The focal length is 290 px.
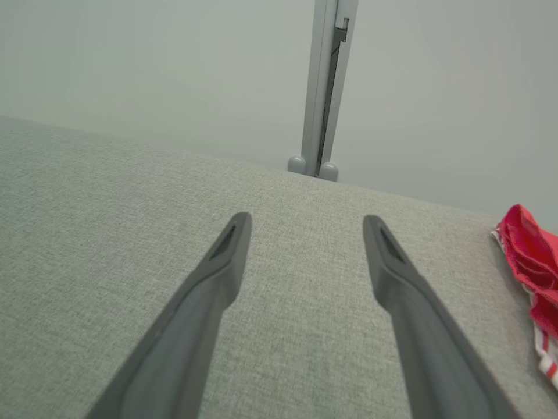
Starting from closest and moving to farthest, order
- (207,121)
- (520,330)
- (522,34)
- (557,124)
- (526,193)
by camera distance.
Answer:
(520,330) < (522,34) < (557,124) < (526,193) < (207,121)

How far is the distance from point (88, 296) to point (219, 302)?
131 millimetres

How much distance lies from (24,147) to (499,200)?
2.375 ft

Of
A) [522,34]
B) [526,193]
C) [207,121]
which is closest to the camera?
[522,34]

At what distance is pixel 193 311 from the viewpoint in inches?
2.76

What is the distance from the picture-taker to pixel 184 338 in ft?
0.211

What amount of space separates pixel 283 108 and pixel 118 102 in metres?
0.400

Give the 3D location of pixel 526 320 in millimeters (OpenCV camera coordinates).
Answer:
(160, 72, 165)

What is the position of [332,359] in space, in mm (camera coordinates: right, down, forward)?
(27, 77, 144)

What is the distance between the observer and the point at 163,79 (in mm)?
609

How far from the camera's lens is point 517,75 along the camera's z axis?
15.41 inches

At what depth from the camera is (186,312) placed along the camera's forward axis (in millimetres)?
69

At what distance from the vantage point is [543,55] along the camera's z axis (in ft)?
1.198

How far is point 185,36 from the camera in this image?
0.541m

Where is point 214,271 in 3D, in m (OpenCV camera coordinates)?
(-0.017, 0.017, 0.080)

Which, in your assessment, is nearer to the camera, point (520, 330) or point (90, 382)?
point (90, 382)

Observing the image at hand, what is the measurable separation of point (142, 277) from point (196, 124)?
20.59 inches

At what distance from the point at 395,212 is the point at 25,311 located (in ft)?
0.898

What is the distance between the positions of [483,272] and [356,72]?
0.395 meters

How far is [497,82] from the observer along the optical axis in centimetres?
40.6

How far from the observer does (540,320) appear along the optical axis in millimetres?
152

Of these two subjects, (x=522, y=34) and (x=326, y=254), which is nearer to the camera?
(x=326, y=254)
